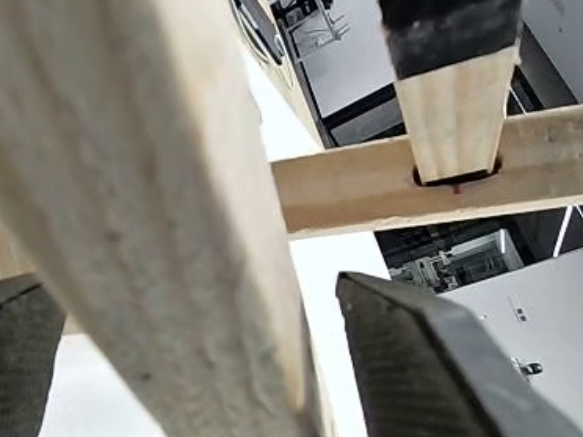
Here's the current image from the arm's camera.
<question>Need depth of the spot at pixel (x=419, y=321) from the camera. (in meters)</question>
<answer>From where the picture was taken, the spot at pixel (x=419, y=321) is about 0.070 m away.</answer>
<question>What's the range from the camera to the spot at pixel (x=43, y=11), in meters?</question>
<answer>The depth of the spot at pixel (x=43, y=11) is 0.033 m.</answer>
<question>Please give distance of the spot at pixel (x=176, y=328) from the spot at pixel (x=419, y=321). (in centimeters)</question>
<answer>The vector from the spot at pixel (x=176, y=328) to the spot at pixel (x=419, y=321) has a length of 3.5 cm.</answer>
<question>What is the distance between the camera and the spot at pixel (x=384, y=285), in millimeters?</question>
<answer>Seen from the camera, the spot at pixel (x=384, y=285) lies at a depth of 85 mm.</answer>
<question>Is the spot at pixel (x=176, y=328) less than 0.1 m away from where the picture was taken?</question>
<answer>Yes.</answer>
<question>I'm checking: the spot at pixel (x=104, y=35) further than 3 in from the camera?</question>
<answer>No.</answer>
